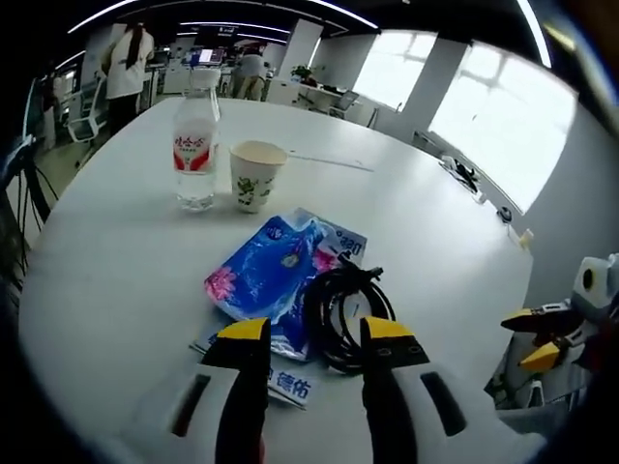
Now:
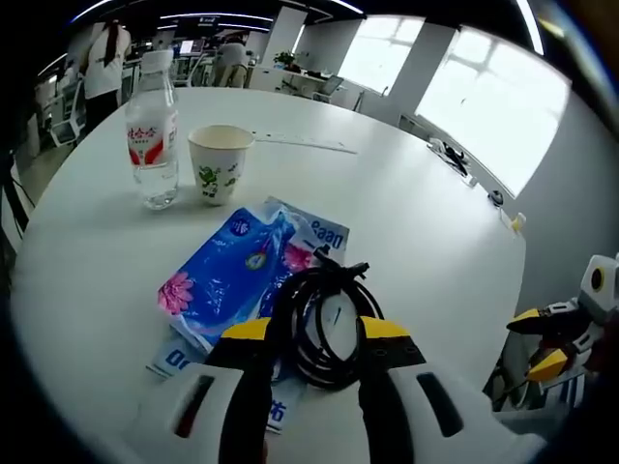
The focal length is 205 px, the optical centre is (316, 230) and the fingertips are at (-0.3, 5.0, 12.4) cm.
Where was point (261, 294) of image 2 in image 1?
[295, 288]
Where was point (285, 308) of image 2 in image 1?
[313, 301]
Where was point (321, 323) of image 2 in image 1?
[343, 315]
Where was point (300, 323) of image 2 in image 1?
[326, 314]
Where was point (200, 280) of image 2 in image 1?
[242, 274]
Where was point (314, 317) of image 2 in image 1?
[338, 310]
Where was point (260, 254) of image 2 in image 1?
[293, 256]
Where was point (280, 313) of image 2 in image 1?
[309, 305]
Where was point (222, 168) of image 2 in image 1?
[260, 180]
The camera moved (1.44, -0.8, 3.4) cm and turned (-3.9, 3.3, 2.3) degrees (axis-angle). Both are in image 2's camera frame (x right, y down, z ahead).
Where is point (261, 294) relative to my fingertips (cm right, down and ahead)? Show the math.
Match in image 1: (295, 288)
Lens distortion: too large to triangulate
Estimated depth: about 13.5 cm
Right of the camera: about -3.8 cm
Down from the camera: about 4.5 cm
Offset = (right, down, depth) - fingertips = (-3.8, 4.5, 13.5) - (-0.3, 5.0, 12.4) = (-3.5, -0.5, 1.1) cm
Between the fingers? maybe
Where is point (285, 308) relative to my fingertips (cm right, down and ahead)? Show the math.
Match in image 1: (313, 301)
Lens distortion: too large to triangulate
Estimated depth: about 14.7 cm
Right of the camera: about -2.4 cm
Down from the camera: about 6.0 cm
Offset = (right, down, depth) - fingertips = (-2.4, 6.0, 14.7) - (-0.3, 5.0, 12.4) = (-2.1, 1.0, 2.3) cm
Between the fingers? no
